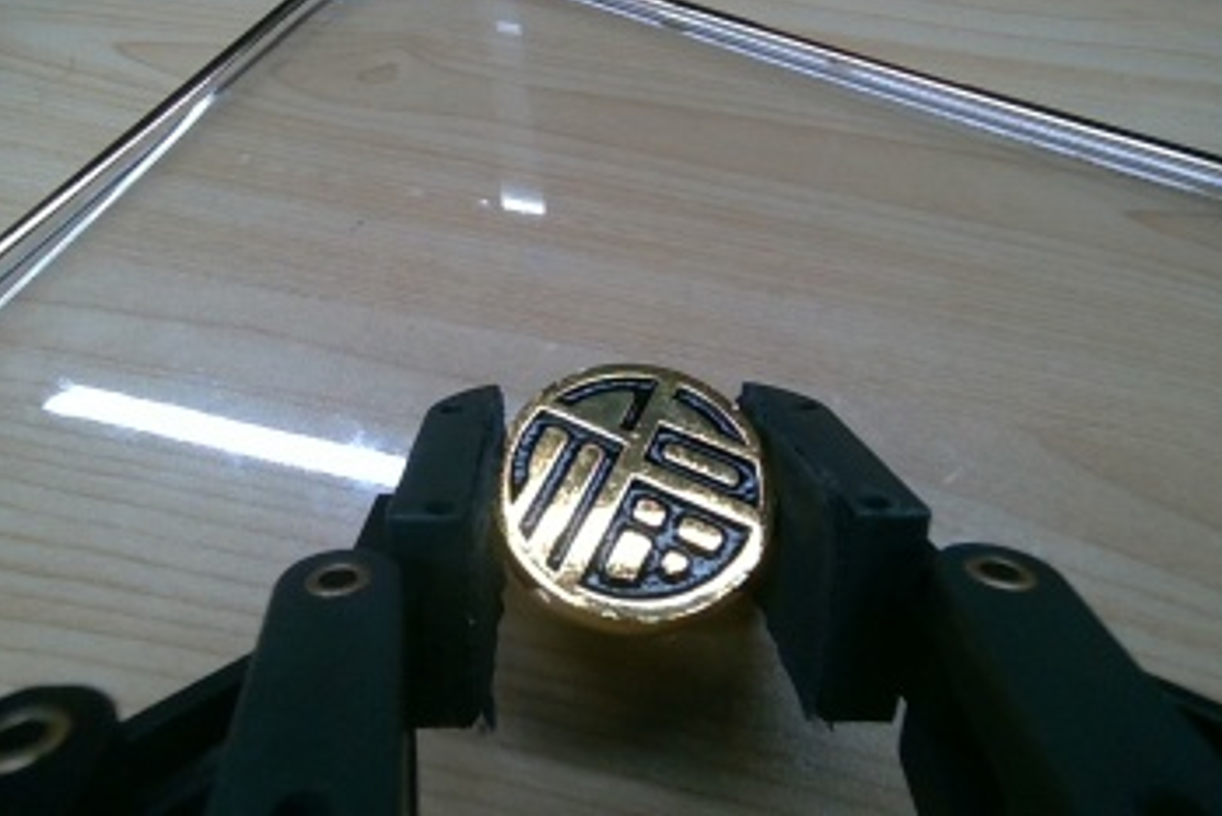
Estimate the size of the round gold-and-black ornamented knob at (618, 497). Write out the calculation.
Actual size ≈ 2.9 cm
Opposite edges: (502, 497), (768, 497)
Size in the image = 768 - 502 = 266 px
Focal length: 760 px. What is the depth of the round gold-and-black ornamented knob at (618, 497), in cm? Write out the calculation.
Distance from the camera = focal length · actual size / size in the image = 760 · 2.9 / 266 = 8.3 cm
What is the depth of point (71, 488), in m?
0.118
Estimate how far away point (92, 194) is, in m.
0.150
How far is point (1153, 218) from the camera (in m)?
0.149
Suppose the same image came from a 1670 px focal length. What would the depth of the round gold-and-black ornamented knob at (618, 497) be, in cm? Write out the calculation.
Distance from the camera = focal length · actual size / size in the image = 1670 · 2.9 / 266 = 18.2 cm
